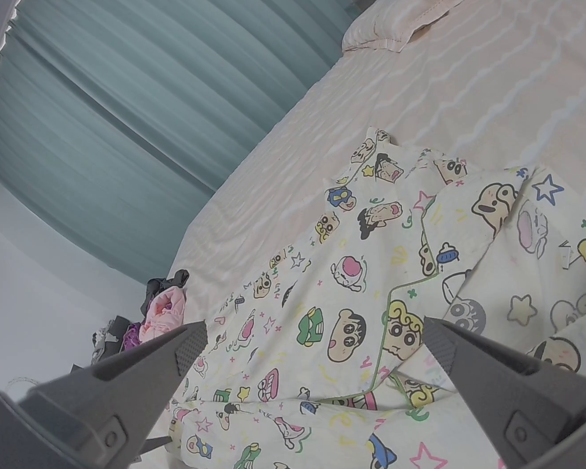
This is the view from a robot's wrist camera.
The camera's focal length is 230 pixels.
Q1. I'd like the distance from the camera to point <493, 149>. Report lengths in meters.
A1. Depth: 0.179 m.

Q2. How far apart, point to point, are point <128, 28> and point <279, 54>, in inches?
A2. I'd say 40.9 in.

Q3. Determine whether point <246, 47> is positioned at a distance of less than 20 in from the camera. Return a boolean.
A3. False

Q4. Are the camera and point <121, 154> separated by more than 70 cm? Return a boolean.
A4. True

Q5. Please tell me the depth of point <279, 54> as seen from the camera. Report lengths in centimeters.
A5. Roughly 118.0 cm.

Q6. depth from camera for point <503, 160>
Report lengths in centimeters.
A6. Looks like 16.6 cm.

